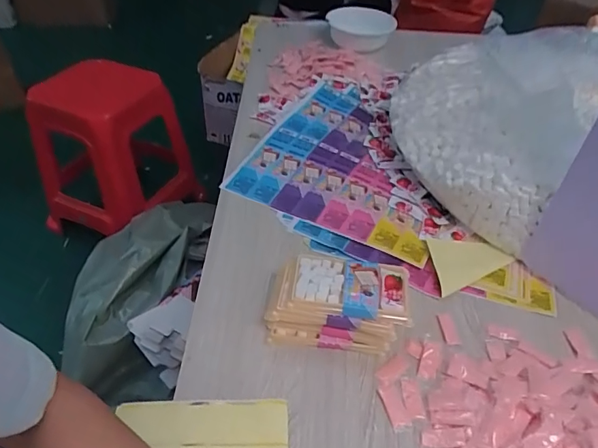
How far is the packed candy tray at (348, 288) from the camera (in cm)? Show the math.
Edges: (293, 280), (407, 297)
Real size: about 12.9 cm
Apparent size = sqrt((407 - 293)^2 + (297 - 280)^2) = 115 px
Focal length: about 460 px
Distance = focal length * real size / apparent size = 460 * 12.9 / 115 = 51.6 cm
